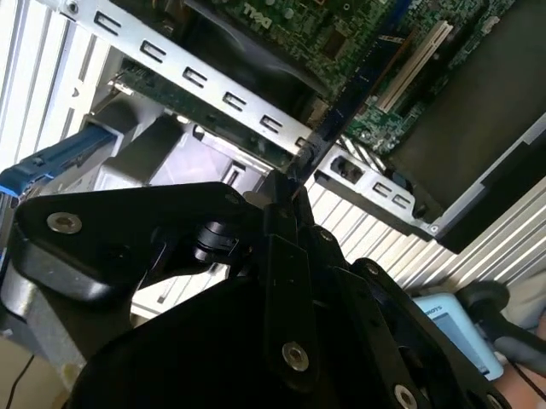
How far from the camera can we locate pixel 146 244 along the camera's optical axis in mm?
77

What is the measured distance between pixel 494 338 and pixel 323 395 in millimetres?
489

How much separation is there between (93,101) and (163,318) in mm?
337

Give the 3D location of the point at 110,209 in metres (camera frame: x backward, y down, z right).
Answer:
(-0.081, 0.001, -0.039)

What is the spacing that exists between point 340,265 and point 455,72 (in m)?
0.292

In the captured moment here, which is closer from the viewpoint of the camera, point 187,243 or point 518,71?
point 187,243

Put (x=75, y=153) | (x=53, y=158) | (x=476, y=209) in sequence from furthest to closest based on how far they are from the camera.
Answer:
(x=75, y=153), (x=53, y=158), (x=476, y=209)

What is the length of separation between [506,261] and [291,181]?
432 millimetres

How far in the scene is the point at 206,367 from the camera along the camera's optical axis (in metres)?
0.061

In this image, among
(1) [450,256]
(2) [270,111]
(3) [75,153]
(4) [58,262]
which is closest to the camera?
(4) [58,262]

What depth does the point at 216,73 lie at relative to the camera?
16.4cm

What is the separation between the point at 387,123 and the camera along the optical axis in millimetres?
337

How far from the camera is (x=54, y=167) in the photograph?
0.782ft

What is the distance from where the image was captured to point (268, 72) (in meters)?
0.182

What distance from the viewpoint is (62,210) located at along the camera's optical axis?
2.90 inches

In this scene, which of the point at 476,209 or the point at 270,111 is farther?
the point at 476,209

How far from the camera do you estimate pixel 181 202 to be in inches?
3.83

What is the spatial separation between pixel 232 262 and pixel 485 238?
42.0cm

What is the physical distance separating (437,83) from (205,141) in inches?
8.86

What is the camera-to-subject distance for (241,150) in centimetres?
27.9

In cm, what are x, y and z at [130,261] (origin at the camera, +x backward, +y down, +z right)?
(-7.1, 1.2, -3.0)

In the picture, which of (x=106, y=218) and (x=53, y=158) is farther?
(x=53, y=158)

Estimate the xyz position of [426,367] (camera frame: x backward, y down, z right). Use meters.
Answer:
(-0.088, 0.043, 0.041)
